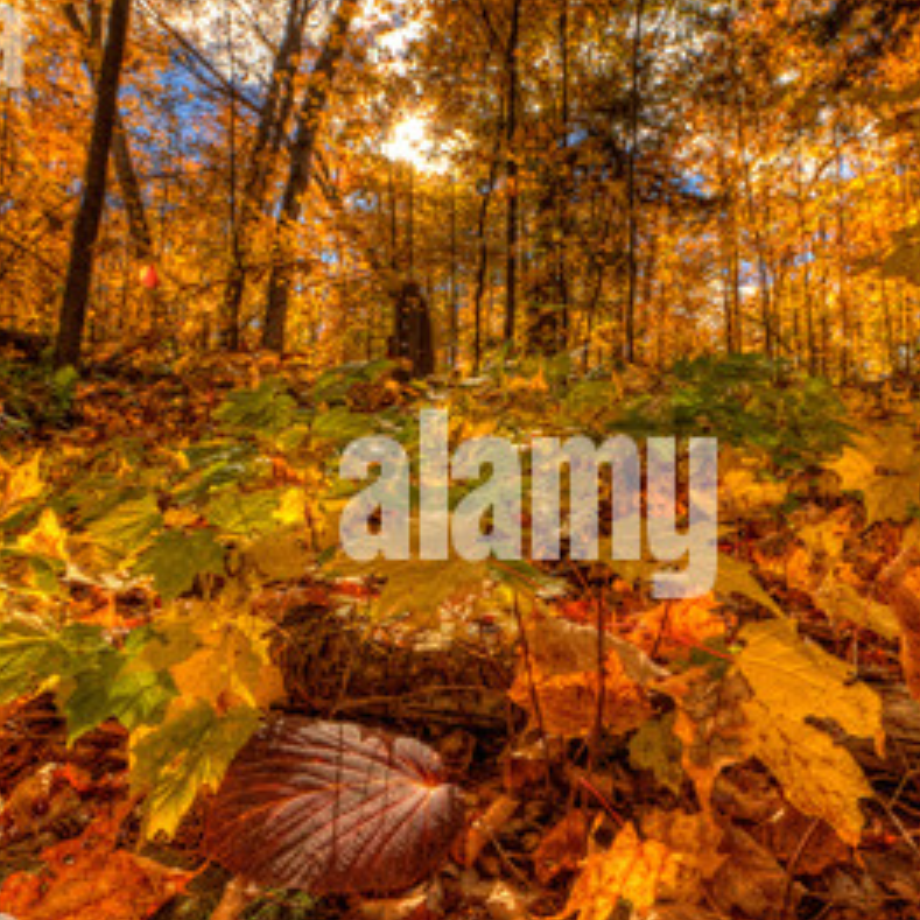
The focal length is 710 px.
Query: how far the yellow maple leaf at (792, 725) from the fallen log at (914, 732)
I need it in centimetres.
Result: 21.2
Query: What's the biggest dimension of the yellow maple leaf at (792, 725), in centimetres?
Result: 15.5
Query: check: width of the fallen leaf at (334, 809) < 20 cm?
Result: yes
